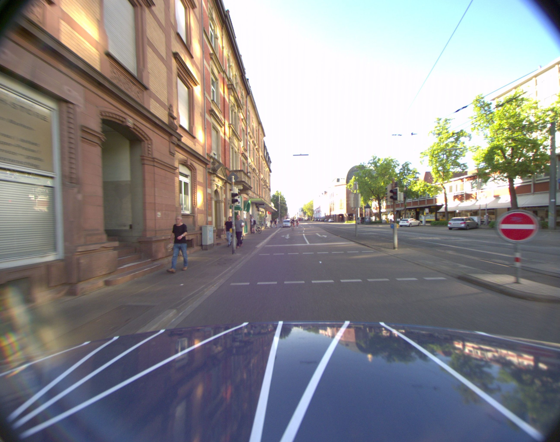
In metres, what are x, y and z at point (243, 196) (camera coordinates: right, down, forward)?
(-3.66, -2.63, 19.29)

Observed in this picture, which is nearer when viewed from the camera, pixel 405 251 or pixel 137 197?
pixel 137 197

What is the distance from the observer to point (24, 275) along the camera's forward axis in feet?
11.2

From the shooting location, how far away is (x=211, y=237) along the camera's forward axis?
1049cm

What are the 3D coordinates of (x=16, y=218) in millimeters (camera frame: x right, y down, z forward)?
(-4564, -81, 3389)

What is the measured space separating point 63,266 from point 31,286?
49 centimetres

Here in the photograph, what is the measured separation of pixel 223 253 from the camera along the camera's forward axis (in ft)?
33.2

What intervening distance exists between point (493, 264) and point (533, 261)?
1.85m

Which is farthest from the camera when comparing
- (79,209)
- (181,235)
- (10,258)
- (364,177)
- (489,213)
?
(364,177)

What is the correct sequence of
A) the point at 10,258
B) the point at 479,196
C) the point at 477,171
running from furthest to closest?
the point at 479,196 > the point at 477,171 > the point at 10,258

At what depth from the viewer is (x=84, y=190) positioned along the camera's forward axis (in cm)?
423

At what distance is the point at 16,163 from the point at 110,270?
2561 mm

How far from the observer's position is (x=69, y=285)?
3.87 m

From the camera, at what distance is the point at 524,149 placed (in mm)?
18420

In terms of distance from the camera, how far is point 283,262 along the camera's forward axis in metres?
8.17

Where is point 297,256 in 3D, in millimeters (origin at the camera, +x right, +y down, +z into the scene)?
(811, 1598, 9565)

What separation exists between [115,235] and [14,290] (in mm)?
3098

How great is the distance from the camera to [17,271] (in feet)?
11.0

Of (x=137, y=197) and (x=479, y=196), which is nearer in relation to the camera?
(x=137, y=197)

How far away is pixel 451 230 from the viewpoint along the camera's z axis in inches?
965

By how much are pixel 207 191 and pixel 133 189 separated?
15.9 ft

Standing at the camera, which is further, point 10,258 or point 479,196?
point 479,196

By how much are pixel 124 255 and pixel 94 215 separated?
189 cm
